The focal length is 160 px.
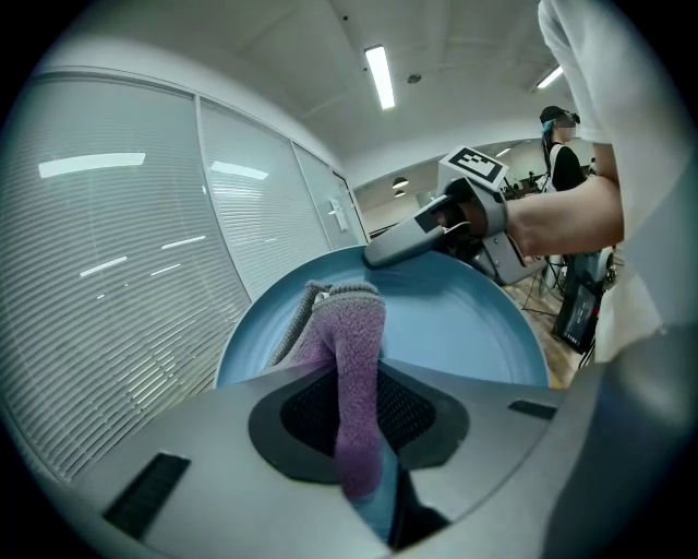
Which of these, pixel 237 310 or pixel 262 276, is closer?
pixel 237 310

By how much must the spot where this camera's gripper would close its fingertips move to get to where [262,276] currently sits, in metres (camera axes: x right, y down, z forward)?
(-0.506, -0.053, 0.737)

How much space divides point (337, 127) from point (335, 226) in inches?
98.74

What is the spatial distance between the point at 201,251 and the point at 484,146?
469.5 centimetres

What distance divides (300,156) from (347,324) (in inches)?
82.49

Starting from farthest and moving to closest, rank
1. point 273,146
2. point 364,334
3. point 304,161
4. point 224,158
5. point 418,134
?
1. point 418,134
2. point 304,161
3. point 273,146
4. point 224,158
5. point 364,334

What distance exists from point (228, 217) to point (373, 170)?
3302mm

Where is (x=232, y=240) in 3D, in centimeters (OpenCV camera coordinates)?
(-59.8, -18.0, 71.2)

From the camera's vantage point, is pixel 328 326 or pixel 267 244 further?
pixel 267 244

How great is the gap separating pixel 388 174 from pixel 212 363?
387.8cm

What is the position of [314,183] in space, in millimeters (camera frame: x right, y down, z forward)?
(-441, -1087, 1762)

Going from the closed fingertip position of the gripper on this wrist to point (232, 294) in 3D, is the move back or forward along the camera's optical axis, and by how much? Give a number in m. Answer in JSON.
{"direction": "forward", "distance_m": 0.559}

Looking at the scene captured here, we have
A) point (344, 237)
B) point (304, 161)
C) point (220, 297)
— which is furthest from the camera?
point (344, 237)

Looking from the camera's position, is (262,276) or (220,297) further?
(262,276)

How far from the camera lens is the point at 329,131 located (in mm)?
2767

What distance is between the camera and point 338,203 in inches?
91.92

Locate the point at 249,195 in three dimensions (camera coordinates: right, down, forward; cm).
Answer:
(-63.0, -49.4, 85.5)

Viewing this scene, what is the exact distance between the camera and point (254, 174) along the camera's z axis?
3.015 ft

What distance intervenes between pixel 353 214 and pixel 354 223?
0.881 feet

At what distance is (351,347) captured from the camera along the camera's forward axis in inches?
3.40

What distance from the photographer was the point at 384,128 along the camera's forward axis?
2732mm

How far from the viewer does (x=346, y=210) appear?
264.3cm

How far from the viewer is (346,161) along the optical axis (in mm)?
3152

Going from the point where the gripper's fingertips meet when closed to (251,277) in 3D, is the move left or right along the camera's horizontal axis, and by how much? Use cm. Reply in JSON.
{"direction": "left", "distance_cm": 53.2}

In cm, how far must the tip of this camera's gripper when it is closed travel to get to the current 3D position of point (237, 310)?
78.8

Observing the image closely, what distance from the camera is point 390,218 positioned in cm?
560.5

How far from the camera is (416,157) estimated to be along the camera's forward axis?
2.851 m
